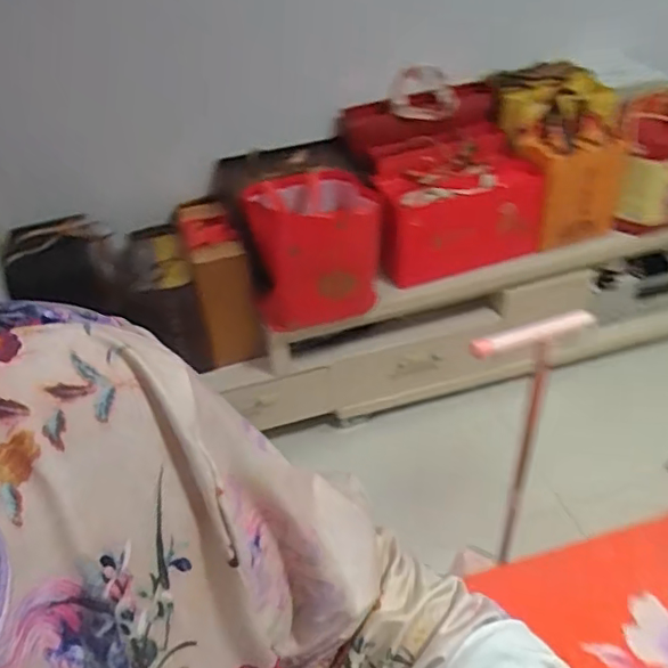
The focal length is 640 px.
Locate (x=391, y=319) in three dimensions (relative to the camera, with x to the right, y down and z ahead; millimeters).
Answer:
(148, -37, 1662)

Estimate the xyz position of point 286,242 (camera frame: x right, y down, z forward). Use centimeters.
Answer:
(-10.5, -20.4, 143.1)

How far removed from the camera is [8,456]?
190mm

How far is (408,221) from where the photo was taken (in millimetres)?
1596

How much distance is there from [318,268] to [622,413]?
0.995 meters

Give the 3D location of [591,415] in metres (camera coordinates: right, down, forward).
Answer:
(0.723, 0.229, 1.813)

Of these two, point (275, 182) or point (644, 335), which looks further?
point (644, 335)

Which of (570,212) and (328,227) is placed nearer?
(328,227)

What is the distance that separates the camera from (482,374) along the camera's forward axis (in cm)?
180.6

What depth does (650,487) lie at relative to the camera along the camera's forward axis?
1640mm

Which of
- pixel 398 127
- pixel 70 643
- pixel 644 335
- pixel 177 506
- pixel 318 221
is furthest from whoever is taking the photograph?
pixel 644 335

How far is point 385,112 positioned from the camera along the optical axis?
1.702 m

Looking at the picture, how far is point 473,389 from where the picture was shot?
1919 mm

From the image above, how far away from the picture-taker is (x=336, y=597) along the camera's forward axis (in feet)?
0.992

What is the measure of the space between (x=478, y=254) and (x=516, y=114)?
389 mm

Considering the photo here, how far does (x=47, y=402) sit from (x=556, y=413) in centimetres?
178.0

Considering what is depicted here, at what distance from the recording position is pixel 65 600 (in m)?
0.196

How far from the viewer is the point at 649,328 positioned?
204.5 cm

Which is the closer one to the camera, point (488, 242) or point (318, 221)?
point (318, 221)

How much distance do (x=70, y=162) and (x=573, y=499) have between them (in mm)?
1632

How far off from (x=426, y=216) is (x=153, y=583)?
4.754ft

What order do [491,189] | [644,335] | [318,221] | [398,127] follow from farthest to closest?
[644,335] → [398,127] → [491,189] → [318,221]

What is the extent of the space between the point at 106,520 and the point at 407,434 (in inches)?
67.35
